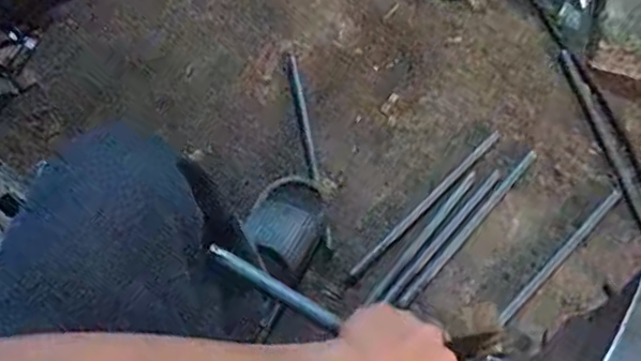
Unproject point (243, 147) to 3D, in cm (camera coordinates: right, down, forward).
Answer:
(-11.9, -5.2, 92.2)

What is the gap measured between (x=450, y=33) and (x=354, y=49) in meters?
0.174

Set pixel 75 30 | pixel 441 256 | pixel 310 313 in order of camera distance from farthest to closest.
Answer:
pixel 75 30, pixel 441 256, pixel 310 313

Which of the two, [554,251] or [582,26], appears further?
[582,26]

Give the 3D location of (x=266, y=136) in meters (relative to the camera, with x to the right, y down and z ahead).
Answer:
(-0.086, -0.069, 0.938)

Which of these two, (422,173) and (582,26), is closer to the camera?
(422,173)

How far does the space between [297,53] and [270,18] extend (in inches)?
3.01

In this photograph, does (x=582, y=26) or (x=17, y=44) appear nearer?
(x=17, y=44)

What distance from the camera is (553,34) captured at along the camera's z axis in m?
1.049

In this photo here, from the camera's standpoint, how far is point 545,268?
35.43 inches

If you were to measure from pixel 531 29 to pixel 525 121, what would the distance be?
0.186m

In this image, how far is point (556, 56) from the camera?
1.030 meters

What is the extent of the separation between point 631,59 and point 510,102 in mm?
206

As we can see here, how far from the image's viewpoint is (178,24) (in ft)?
3.277

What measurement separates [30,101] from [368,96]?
551mm

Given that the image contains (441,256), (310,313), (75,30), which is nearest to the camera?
(310,313)

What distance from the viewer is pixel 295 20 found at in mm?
1022

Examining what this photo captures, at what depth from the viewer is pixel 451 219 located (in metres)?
0.913

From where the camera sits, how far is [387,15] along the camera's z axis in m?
1.045

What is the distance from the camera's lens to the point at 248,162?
0.911 m

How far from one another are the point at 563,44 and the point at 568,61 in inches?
1.38

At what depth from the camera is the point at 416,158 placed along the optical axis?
0.946 metres

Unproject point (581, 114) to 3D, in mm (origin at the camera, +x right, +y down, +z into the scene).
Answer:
(435, -111, 999)
